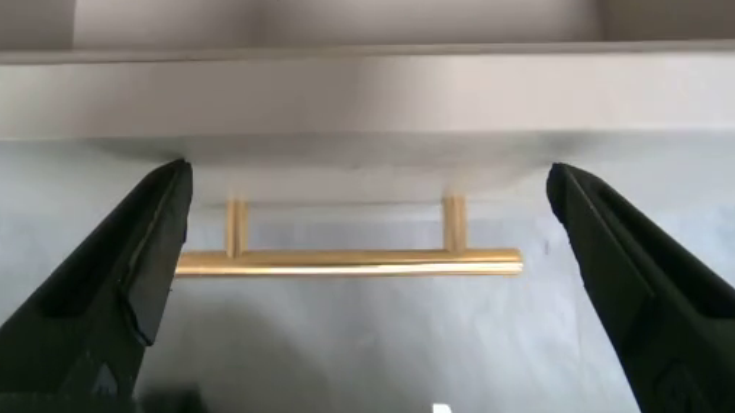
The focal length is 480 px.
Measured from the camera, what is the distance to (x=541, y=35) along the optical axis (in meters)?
0.30

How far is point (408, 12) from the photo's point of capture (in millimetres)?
296

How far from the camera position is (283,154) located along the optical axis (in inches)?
5.11

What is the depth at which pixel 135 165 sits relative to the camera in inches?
5.43

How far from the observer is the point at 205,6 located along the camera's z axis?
11.52 inches

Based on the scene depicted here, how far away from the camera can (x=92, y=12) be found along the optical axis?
0.924ft

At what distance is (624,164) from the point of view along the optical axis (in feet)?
0.48

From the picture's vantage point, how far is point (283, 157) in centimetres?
13.2

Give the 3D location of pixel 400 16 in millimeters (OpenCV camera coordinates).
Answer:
(21, -120, 296)

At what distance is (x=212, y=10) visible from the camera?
0.29 m
